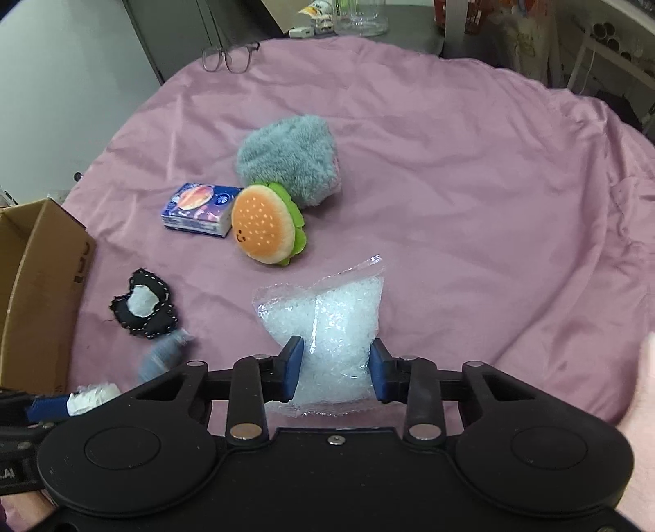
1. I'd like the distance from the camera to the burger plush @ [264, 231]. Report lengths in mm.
205 millimetres.
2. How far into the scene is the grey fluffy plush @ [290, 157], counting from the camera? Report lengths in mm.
Its depth is about 203 millimetres.
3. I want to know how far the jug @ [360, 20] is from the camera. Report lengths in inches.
Roughly 19 inches from the viewpoint.
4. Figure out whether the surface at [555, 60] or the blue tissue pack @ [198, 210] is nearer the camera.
That's the blue tissue pack @ [198, 210].
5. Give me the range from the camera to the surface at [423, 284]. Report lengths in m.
I'd say 0.20 metres.
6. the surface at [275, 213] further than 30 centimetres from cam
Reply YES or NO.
NO
